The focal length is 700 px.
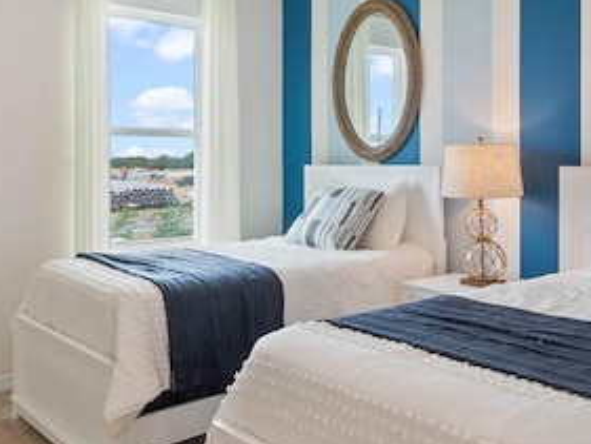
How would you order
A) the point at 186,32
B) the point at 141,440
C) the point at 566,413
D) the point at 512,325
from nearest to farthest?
1. the point at 566,413
2. the point at 512,325
3. the point at 141,440
4. the point at 186,32

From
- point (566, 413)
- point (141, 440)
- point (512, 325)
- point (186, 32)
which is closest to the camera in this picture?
point (566, 413)

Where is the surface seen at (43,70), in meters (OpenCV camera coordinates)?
(-1.37, -0.82, 3.71)

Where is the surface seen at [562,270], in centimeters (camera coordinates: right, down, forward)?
(121, 22, 327)

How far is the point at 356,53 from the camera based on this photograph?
4.29 meters

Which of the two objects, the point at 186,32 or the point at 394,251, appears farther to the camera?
the point at 186,32

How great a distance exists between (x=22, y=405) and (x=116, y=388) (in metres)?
0.95

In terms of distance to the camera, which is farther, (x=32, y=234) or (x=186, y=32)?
(x=186, y=32)

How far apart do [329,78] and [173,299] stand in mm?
2340

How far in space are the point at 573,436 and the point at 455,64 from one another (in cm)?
280

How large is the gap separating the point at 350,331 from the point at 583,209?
1.72 meters

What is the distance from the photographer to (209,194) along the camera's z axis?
4384 millimetres

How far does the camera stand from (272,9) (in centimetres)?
480

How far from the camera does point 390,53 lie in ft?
13.4

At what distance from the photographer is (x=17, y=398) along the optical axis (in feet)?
10.2

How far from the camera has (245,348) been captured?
2.77 meters

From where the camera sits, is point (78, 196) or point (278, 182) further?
point (278, 182)

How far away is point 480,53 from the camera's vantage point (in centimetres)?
364

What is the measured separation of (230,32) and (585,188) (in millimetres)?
2344

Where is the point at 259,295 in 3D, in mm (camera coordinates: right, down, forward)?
(-152, 304, 2854)

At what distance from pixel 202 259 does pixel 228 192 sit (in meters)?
1.30

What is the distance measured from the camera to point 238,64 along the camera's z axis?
15.1 feet

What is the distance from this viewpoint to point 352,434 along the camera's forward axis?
154cm
